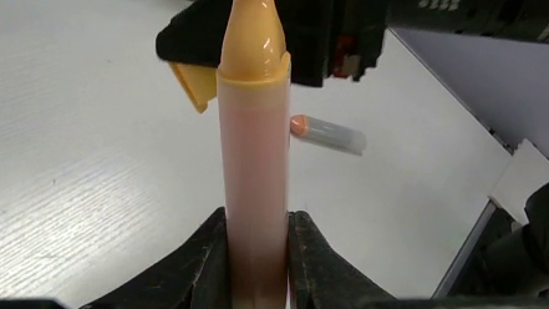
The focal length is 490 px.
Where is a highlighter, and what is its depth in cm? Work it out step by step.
Position in the image: (254, 70)
Edges: (220, 139), (288, 139)
Apparent size = 288 − 220 = 68 px
True size ≈ 1.4 cm
Distance from the camera = focal length × true size ÷ apparent size = 490 × 1.4 ÷ 68 = 10.1 cm
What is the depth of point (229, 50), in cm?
9.3
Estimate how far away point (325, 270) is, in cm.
9.4
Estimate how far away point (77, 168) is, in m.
0.350
